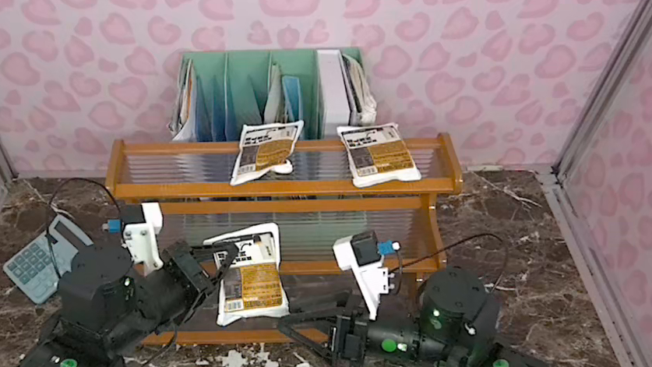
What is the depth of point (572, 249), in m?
1.128
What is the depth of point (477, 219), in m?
1.156
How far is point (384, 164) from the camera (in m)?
0.814
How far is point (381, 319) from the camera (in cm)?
64.5
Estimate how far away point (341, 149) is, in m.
0.851
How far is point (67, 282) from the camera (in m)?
0.537
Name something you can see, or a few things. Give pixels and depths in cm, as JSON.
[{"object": "green file organizer with folders", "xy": [226, 91], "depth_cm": 108.6}]
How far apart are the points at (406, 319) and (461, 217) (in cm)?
57.5
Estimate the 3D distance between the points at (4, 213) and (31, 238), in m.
0.105
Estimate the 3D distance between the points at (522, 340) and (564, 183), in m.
0.464
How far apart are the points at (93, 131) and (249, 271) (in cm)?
63.0
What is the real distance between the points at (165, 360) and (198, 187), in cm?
32.6
